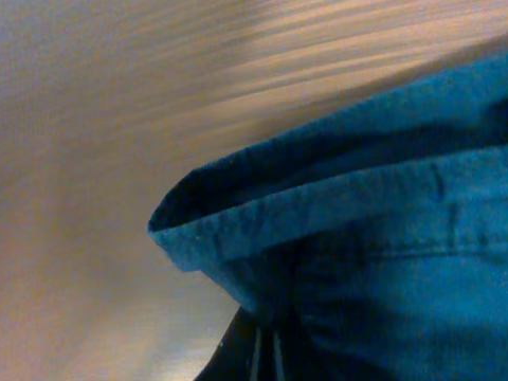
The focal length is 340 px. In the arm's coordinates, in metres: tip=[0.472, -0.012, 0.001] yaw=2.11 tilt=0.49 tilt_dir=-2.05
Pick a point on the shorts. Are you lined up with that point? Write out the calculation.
Shorts: at (428, 264)
Going straight down, the gripper lands at: (276, 300)
Offset right in the picture ~ 0.042 m
Offset up in the picture ~ 0.014 m
Picture right, in the arm's axes = (cos(yaw), sin(yaw)) = (cos(2.11), sin(2.11)) = (-0.513, 0.858)
Picture up, in the arm's axes = (-sin(yaw), cos(yaw)) = (-0.858, -0.513)
Move = offset right * picture right + offset up * picture up = 0.042 * (-0.513, 0.858) + 0.014 * (-0.858, -0.513) = (-0.034, 0.029) m
New position = tip + move = (0.472, -0.012) + (-0.034, 0.029) = (0.438, 0.017) m
Length of the move = sqrt((-0.034)**2 + 0.029**2) = 0.045 m
Lined up (within 0.02 m)? 0.045 >= 0.02, so no
